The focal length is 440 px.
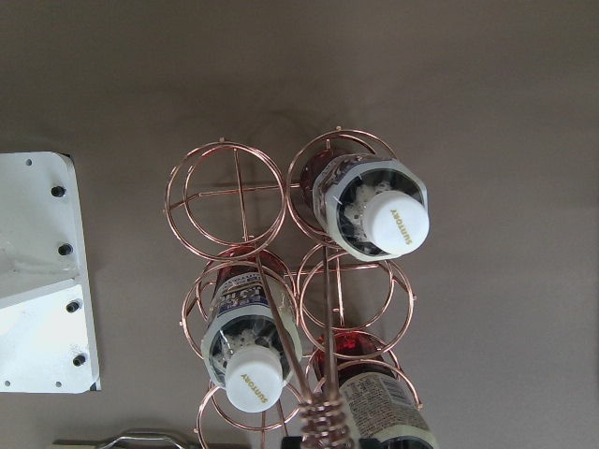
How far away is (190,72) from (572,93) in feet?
1.17

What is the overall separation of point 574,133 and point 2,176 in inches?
22.24

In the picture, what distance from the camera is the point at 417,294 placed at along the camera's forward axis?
44.3cm

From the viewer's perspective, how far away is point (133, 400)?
0.49 metres

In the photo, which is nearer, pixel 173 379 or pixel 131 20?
pixel 131 20

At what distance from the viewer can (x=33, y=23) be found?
0.42 m

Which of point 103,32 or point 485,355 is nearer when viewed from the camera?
point 103,32

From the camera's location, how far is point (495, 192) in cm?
41.9

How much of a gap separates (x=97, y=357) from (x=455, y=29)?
19.57 inches

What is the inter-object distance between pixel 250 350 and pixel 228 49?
0.30m

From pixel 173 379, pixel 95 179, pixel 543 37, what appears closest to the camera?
pixel 543 37

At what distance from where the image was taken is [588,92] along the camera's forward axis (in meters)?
0.40

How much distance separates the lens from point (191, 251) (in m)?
0.45

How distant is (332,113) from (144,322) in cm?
29.6

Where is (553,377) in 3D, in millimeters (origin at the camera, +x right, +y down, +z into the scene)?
(261, 155, 446)

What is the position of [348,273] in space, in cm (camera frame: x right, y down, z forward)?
(5.0, 4.8, 44.5)

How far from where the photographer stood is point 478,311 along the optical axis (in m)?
0.44

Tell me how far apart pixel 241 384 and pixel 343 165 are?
0.504 ft

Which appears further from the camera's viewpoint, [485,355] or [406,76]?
[485,355]

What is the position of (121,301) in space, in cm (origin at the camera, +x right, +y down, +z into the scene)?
(-19.3, 8.1, 47.0)

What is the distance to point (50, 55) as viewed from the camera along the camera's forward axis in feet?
1.41

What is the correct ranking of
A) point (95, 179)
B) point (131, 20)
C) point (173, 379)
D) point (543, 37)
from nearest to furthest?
point (543, 37) → point (131, 20) → point (95, 179) → point (173, 379)

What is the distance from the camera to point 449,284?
438 mm
